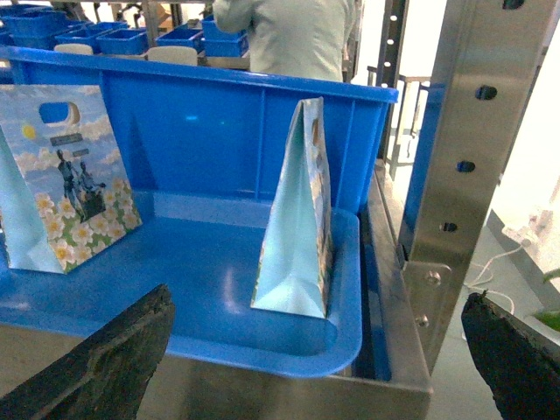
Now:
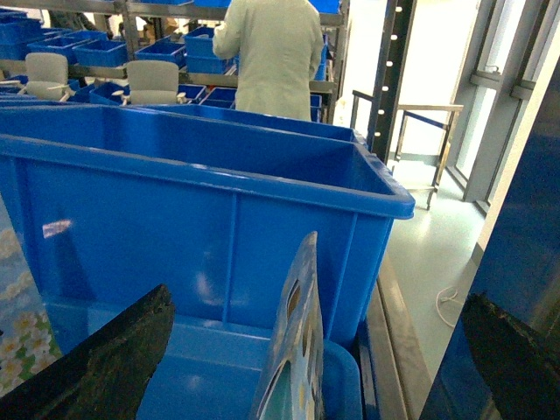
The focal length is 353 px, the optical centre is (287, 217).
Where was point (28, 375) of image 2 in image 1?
[121, 221]
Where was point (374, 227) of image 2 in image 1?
[369, 114]
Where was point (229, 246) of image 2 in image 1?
[260, 131]
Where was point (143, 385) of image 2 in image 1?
on the gripper
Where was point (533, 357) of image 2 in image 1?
on the gripper
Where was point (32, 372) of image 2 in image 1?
[123, 220]
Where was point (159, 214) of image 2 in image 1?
[208, 109]
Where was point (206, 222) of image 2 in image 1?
[242, 113]
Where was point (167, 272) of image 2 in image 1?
[213, 157]
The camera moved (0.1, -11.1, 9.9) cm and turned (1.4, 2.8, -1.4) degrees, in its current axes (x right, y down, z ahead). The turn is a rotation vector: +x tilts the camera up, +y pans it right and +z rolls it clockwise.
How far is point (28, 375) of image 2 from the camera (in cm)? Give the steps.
Same point in image 1: (121, 221)
Lens distortion: small
With the camera's turn undone = (121, 221) rotated by (-1.4, -2.8, 1.4) degrees = (99, 225)
Disparity in y = 225 - 375 = -150 px
Pixels from centre = 225 - 217 = 8 px
Depth = (focal length * move down - pixels from centre * move ahead) / disparity = (353 * (-11.1) - 8 * 9.9) / (-150) = (-3918.3 - 79.2) / (-150) = -3997.5 / (-150) = 26.6 cm
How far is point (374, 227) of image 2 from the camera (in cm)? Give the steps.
Same point in image 1: (369, 114)
Lens distortion: small
With the camera's turn undone = (369, 114) rotated by (-1.4, -2.8, 1.4) degrees = (353, 126)
Disparity in y = 126 - 227 = -101 px
Pixels from centre = 126 - 217 = -91 px
Depth = (focal length * move down - pixels from centre * move ahead) / disparity = (353 * (-11.1) - (-91) * 9.9) / (-101) = (-3918.3 - (-900.9)) / (-101) = -3017.4 / (-101) = 29.9 cm
